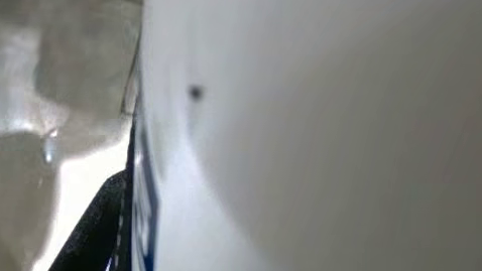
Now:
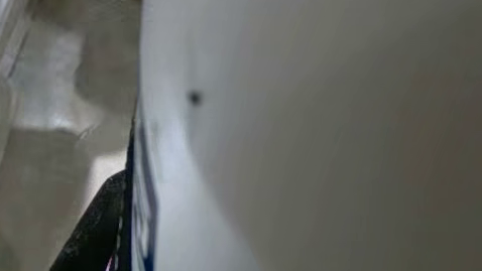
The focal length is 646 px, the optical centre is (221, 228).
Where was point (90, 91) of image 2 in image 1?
[51, 90]
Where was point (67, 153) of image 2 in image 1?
[31, 158]
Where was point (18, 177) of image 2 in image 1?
out of view
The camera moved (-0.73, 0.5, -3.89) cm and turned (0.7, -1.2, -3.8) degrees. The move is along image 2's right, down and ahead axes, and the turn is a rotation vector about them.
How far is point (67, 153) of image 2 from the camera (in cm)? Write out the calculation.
Match in image 1: (31, 158)
Lens distortion: small
With the camera's turn undone = (31, 158) rotated by (-0.7, 1.2, 3.8) degrees = (51, 154)
Disparity in x = 51 - 67 = -16 px
Pixels from centre = 51 - 221 = -170 px
Depth = (focal length * move right - pixels from centre * move ahead) / disparity = (646 * (-0.73) - (-170) * (-3.89)) / (-16) = (-471.58 - 661.3) / (-16) = -1132.88 / (-16) = 70.8 cm
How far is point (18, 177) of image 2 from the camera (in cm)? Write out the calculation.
Match in image 1: out of view, so can't triangulate
Estimated depth ~ 67.5 cm
